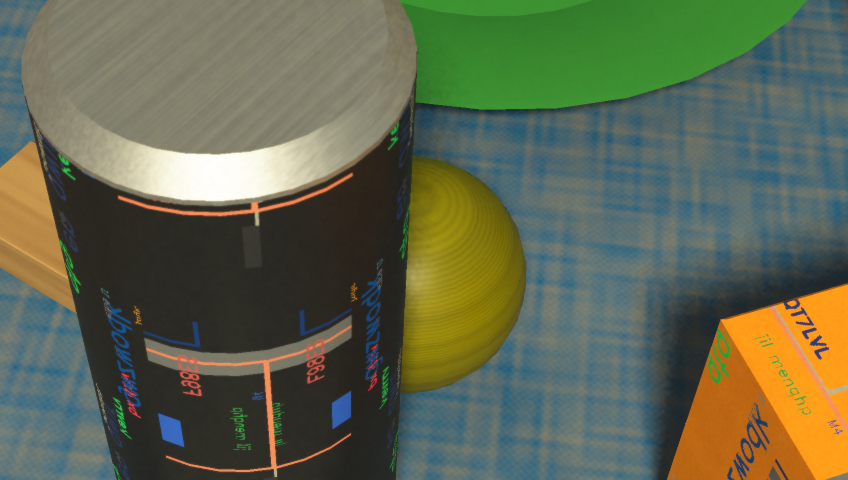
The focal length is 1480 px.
**Let me know the depth of the point at [200, 51]. Report lengths in cm.**
Roughly 19.4 centimeters

**Which sits further from the lens, the point at [827, 248] or the point at [249, 26]?**
The point at [827, 248]

**Which object lies further away from the lens, the point at [193, 87] or the point at [555, 324]?**
The point at [555, 324]

**Looking at this photo, what's the depth of the point at [173, 150] in cm?**
Roughly 18.3 centimeters

**The point at [457, 1] — depth in cm?**
Roughly 39.5 centimeters

**Next, the distance between the point at [200, 51] and the point at [827, 248]. Report lengths in cm.**
Roughly 20.3 centimeters

**Q: distance between the point at [555, 324] and the point at [457, 1] in cm?**
Roughly 10.5 centimeters

**How far apart, point to point, are the point at [249, 26] and the point at [173, 150] in cm?**
Roughly 2.4 centimeters

